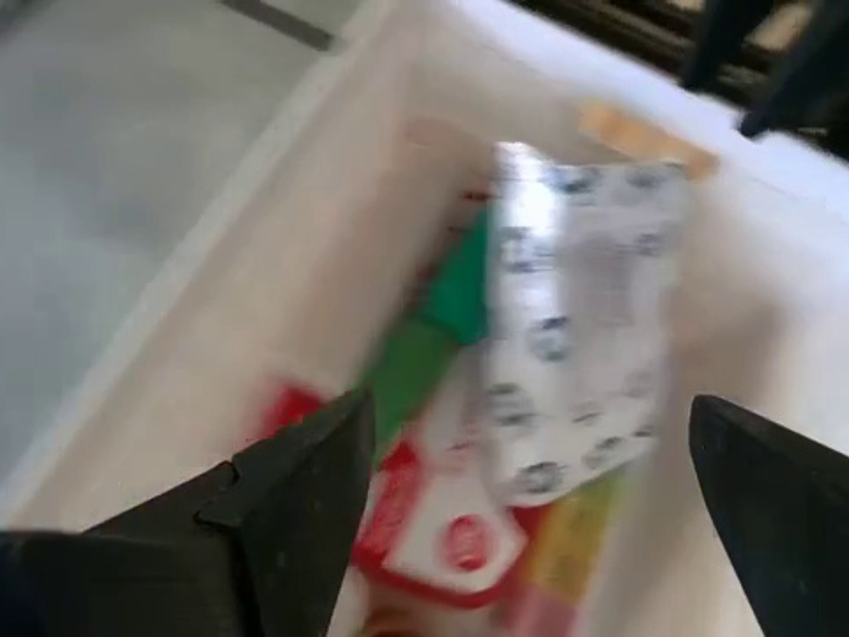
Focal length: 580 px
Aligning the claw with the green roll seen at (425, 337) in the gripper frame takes 0.048 m left and 0.063 m down.
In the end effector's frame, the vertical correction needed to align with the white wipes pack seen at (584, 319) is 0.044 m down.
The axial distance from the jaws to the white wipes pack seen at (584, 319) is 0.183 m.
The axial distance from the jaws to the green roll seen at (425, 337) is 0.208 m.
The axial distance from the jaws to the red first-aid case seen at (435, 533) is 0.159 m.
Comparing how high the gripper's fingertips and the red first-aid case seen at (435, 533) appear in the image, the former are higher.
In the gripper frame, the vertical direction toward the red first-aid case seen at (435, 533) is down.
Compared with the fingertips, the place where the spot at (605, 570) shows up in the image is lower.
